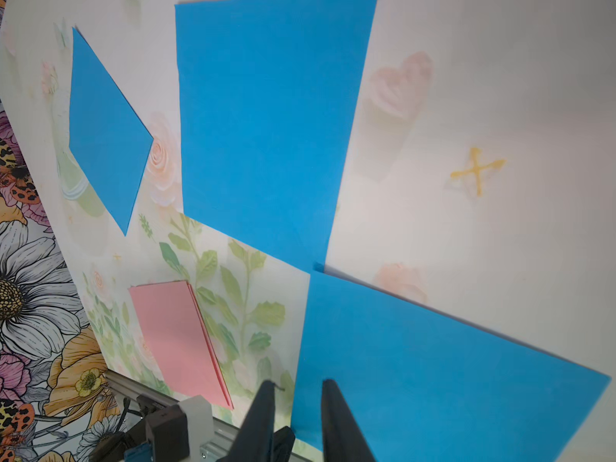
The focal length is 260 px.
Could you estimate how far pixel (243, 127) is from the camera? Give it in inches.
9.4 in
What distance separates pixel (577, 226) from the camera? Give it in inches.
5.7 in
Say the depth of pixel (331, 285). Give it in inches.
9.1 in
